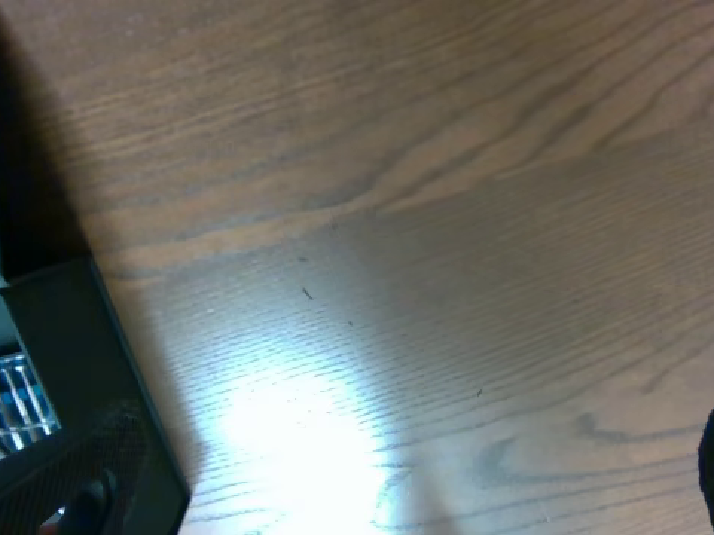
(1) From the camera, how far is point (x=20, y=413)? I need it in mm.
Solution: It's roughly 307 mm from the lens.
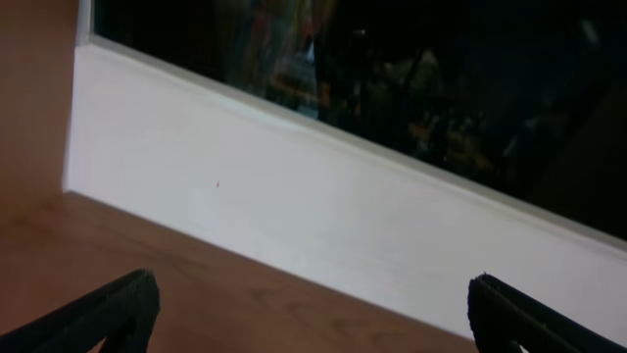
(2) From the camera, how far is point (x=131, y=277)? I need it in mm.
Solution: It's roughly 85 mm from the lens.
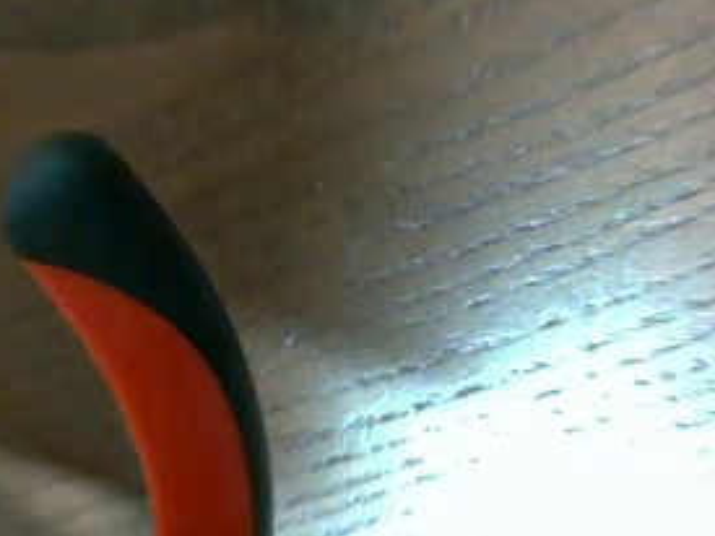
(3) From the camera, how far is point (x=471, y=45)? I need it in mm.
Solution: It's roughly 96 mm from the lens.
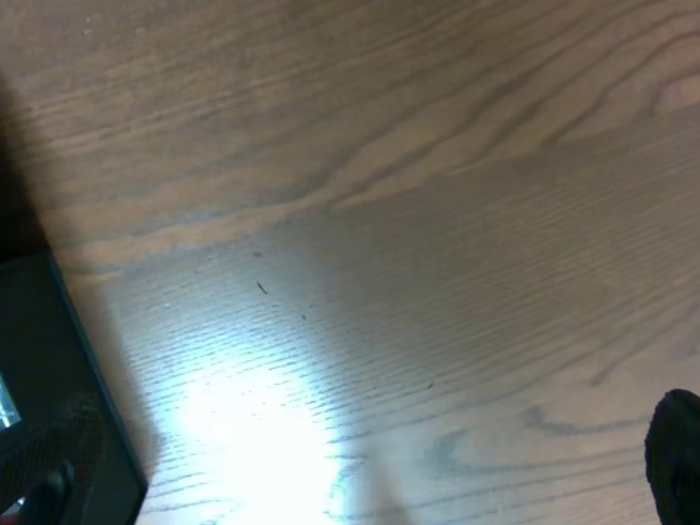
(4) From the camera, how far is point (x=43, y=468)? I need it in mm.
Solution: It's roughly 73 mm from the lens.
